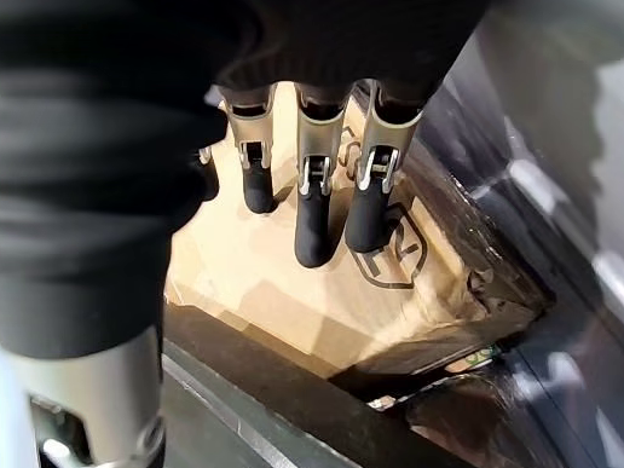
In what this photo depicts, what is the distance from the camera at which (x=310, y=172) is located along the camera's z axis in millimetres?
140

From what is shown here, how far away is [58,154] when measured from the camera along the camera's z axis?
4.5cm

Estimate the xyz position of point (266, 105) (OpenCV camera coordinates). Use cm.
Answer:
(-1.5, -4.3, 13.0)

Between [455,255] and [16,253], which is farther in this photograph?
[455,255]

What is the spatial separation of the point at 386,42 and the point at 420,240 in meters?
0.08

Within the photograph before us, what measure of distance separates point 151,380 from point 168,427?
0.289 feet

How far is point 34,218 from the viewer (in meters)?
0.05

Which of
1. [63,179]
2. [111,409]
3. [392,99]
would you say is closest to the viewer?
[63,179]

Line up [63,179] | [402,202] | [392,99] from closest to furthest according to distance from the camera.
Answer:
1. [63,179]
2. [392,99]
3. [402,202]

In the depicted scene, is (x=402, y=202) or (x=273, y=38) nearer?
(x=273, y=38)

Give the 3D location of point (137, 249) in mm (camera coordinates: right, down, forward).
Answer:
(-26, 2, 55)

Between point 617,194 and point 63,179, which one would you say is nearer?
point 63,179

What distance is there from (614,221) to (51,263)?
0.17 meters

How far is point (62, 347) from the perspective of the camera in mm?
57

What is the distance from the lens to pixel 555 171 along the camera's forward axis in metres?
0.16

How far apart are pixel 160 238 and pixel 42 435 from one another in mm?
45

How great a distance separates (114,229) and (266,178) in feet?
0.37

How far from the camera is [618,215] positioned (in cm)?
13.9

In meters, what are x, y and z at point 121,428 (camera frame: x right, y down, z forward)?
(-0.037, 0.037, 0.070)

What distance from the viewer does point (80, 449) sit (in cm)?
6.8

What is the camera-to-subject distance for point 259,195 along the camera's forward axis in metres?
0.17

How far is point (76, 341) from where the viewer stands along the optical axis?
5.8 cm
